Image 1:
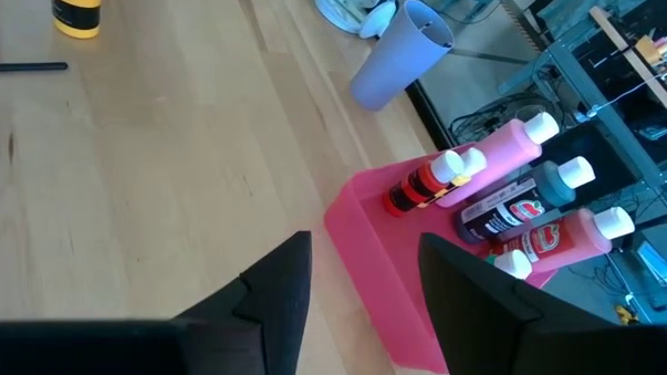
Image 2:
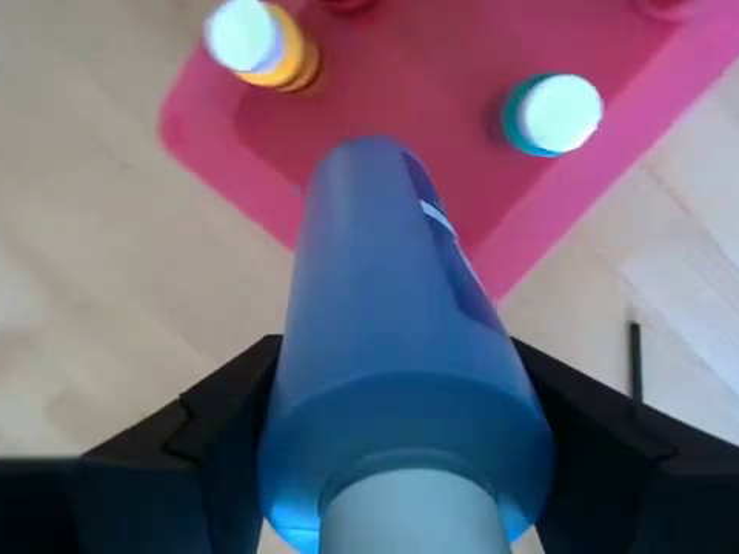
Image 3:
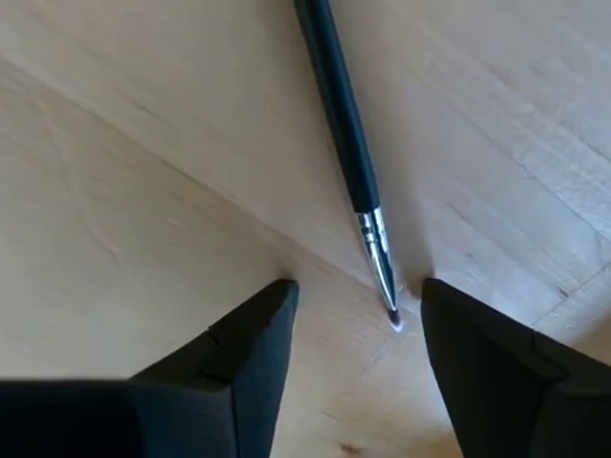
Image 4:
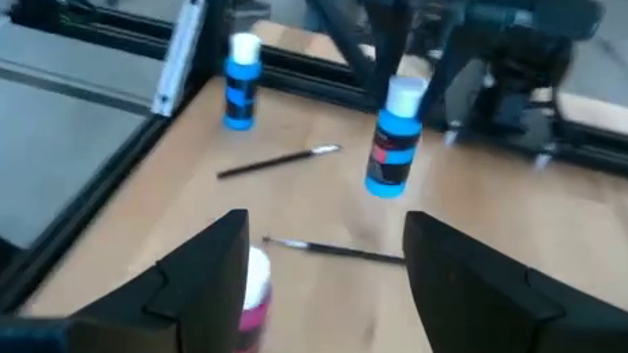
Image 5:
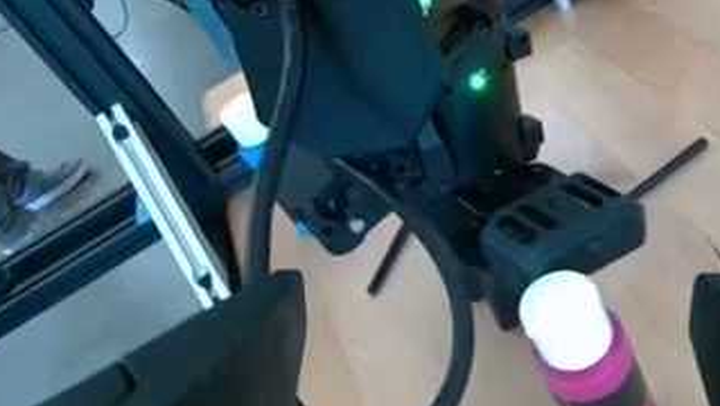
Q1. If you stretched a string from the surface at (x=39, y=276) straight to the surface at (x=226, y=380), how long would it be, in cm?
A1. roughly 55.4 centimeters

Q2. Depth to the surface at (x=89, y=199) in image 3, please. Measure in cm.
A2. roughly 9.5 centimeters

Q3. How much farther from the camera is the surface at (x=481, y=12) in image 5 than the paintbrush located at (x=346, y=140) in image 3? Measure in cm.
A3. 15.6 centimeters

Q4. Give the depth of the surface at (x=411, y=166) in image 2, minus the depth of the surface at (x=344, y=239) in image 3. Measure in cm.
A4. 6.3 centimeters

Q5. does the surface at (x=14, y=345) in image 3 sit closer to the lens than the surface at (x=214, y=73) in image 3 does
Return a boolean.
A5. false

